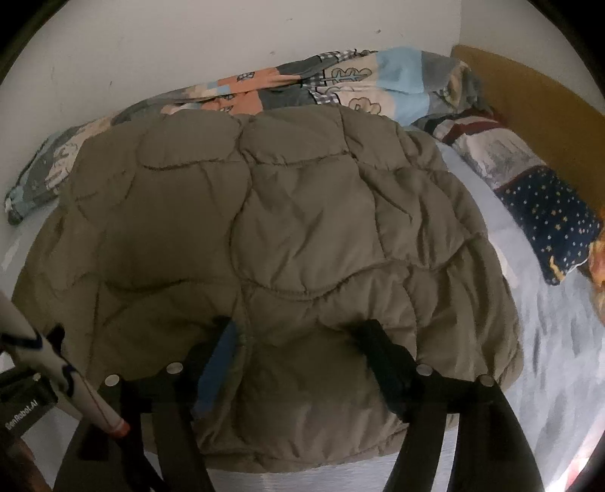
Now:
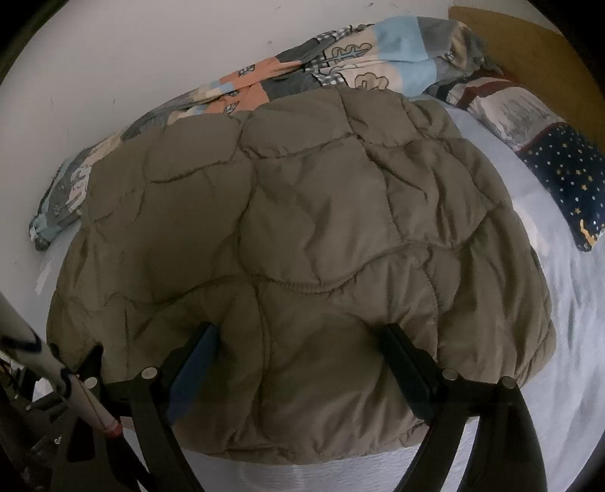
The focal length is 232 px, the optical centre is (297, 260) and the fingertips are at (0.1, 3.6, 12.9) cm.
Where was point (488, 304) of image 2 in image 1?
[464, 322]
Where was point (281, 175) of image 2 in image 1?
[277, 182]
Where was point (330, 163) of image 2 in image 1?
[325, 177]
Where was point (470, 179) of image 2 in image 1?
[452, 209]
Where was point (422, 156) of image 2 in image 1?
[410, 182]
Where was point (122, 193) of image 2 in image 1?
[111, 174]
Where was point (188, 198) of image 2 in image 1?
[181, 189]
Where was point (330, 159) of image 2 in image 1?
[326, 173]
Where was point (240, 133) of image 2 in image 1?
[240, 134]
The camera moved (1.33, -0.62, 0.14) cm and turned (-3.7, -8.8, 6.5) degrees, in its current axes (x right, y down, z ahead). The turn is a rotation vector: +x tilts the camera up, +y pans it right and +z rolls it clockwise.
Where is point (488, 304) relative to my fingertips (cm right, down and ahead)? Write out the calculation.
Match in image 1: (464, 322)
Lens distortion: too large to triangulate
Estimated depth ≈ 9.9 cm
Right of the camera ≈ 11.1 cm
Down from the camera ≈ 2.5 cm
Offset = (right, down, depth) - fingertips = (11.1, 2.5, 9.9) - (0.1, 3.6, 12.9) = (11.0, -1.1, -3.0) cm
Between the fingers? no
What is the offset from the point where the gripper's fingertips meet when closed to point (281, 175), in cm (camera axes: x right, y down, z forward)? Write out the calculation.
Match in image 1: (277, 182)
Lens distortion: small
With the camera's turn undone = (277, 182) rotated by (3.7, 8.8, -6.5) degrees = (303, 166)
Shift in x = 303 - 281 = 22 px
Pixels from centre = 303 - 297 = 6 px
Depth = (focal length · move right - pixels from centre · move ahead) / shift = (232 · 1.33 - 6 · 0.14) / 22 = (308.56 - 0.84) / 22 = 307.72 / 22 = 14.0 cm
Right of the camera ≈ -1.0 cm
Down from the camera ≈ -5.4 cm
Offset = (right, down, depth) - fingertips = (-1.0, -5.4, 14.0) - (0.1, 3.6, 12.9) = (-1.1, -9.0, 1.1) cm
Between the fingers? no
